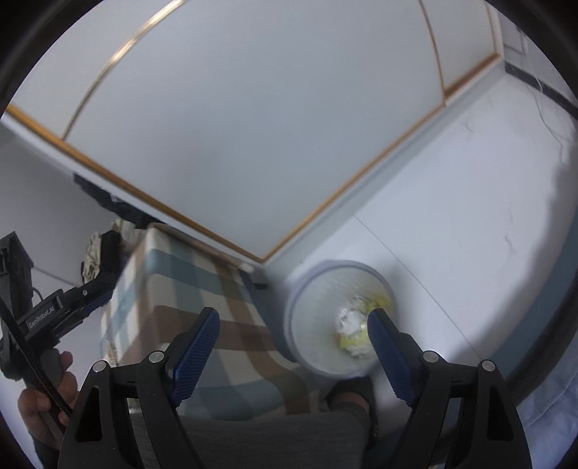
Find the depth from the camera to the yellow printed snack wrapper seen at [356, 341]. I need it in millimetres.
Roughly 487 millimetres.
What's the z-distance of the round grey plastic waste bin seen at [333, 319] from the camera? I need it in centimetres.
Roughly 53 centimetres.
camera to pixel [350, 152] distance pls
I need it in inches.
Roughly 19 inches.
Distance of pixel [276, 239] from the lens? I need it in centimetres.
Roughly 58 centimetres.
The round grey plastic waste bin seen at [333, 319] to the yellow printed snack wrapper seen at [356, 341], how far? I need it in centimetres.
Roughly 8 centimetres.
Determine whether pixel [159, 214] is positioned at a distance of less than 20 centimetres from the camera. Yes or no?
No.
